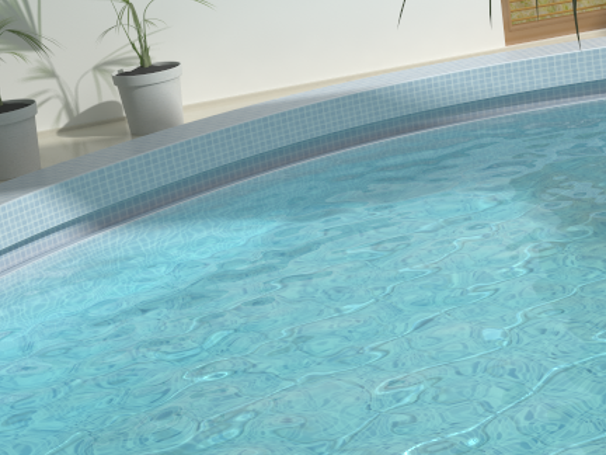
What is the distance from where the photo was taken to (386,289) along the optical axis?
5.13 m

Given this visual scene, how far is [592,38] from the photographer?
314 inches

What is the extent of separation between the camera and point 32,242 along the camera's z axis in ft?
20.9

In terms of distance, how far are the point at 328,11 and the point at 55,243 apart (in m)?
2.62

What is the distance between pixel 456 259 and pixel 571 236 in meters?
0.53

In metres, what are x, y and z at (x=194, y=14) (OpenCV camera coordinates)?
(-0.68, -1.35, 7.93)

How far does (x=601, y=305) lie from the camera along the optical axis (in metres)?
4.62

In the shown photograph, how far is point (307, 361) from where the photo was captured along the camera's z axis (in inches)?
180

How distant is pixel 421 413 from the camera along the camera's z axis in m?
4.02

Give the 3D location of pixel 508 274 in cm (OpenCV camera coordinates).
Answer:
(85, 19, 508)

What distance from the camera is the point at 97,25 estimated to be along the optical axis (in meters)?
7.82

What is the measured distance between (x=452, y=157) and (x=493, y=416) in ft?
10.5

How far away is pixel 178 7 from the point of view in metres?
7.90

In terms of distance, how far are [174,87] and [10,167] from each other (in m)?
1.12

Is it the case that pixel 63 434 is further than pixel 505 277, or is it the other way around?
pixel 505 277

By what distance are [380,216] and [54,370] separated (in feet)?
6.21

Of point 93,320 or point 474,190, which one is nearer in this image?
point 93,320

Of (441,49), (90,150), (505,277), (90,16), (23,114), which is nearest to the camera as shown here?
(505,277)

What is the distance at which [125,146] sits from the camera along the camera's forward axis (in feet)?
22.6

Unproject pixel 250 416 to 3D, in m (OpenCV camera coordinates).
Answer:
(-0.17, 0.63, 4.21)

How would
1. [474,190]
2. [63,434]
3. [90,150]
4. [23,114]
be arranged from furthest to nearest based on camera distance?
1. [90,150]
2. [23,114]
3. [474,190]
4. [63,434]

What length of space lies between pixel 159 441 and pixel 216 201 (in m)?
2.80
